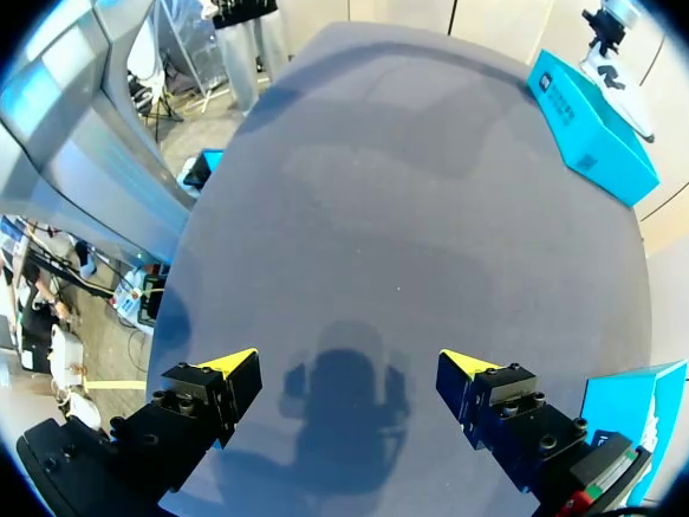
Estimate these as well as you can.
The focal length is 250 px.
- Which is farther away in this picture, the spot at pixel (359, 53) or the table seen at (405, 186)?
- the spot at pixel (359, 53)
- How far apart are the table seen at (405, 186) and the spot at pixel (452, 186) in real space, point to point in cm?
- 6.8 cm
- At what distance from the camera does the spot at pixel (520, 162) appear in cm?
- 33.1 cm
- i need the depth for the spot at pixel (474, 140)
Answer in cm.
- 34.7 cm
